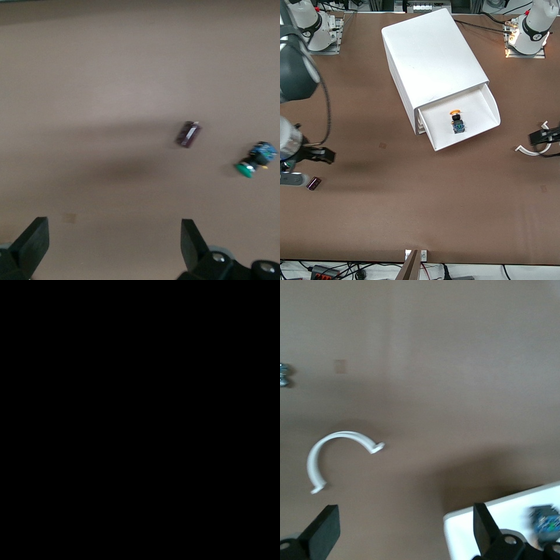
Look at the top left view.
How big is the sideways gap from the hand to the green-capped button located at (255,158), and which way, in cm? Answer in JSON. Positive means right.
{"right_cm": 27}
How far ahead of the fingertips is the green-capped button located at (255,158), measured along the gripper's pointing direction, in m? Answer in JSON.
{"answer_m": 0.30}
